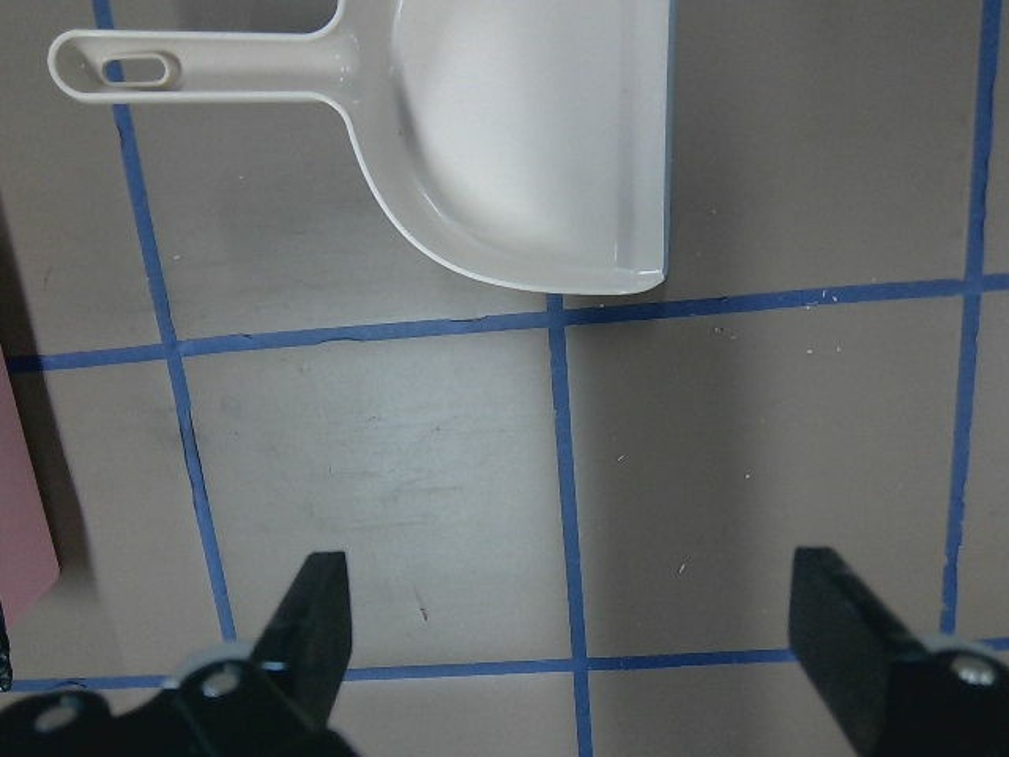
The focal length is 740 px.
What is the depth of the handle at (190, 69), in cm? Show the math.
Actual span ≈ 13.3 cm
Edges: (53, 78), (357, 60)
Span in the image = √((357 - 53)² + (78 - 60)²) = 305 px
Depth = focal length × actual span / span in the image = 740 × 13.3 / 305 = 32.3 cm
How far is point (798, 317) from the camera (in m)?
0.430
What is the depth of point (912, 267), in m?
0.420
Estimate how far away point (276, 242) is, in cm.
43.4
